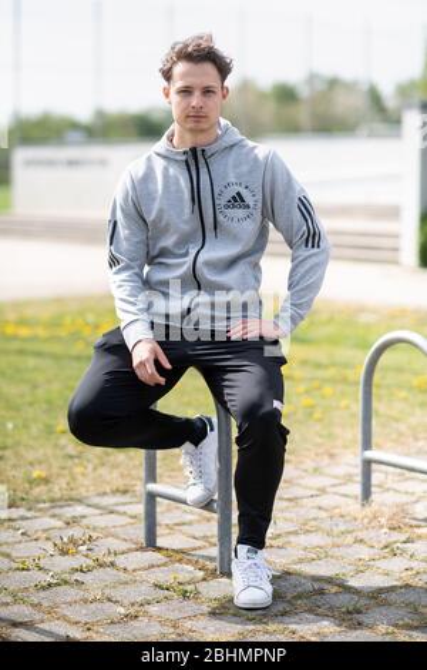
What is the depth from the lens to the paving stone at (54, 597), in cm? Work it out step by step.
Edge pixels: (32, 601), (85, 592)
True size across the view ≈ 17.7 cm
Size in the image = sqrt((85 - 32)^2 + (601 - 592)^2) = 54 px
Focal length ≈ 1170 px
Distance from the camera = focal length * true size / size in the image = 1170 * 17.7 / 54 = 383.5 cm
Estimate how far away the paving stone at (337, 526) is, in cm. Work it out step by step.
Edge pixels: (316, 526), (358, 526)
True size across the view ≈ 16.9 cm
Size in the image = 358 - 316 = 42 px
Distance from the camera = focal length * true size / size in the image = 1170 * 16.9 / 42 = 470.8 cm
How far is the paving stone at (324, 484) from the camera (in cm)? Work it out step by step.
Edge pixels: (304, 485), (344, 481)
True size across the view ≈ 19.1 cm
Size in the image = sqrt((344 - 304)^2 + (485 - 481)^2) = 40 px
Distance from the camera = focal length * true size / size in the image = 1170 * 19.1 / 40 = 558.7 cm
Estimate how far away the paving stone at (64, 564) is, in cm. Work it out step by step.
Edge pixels: (41, 563), (93, 563)
True size across the view ≈ 18.8 cm
Size in the image = 93 - 41 = 52 px
Distance from the camera = focal length * true size / size in the image = 1170 * 18.8 / 52 = 423.0 cm
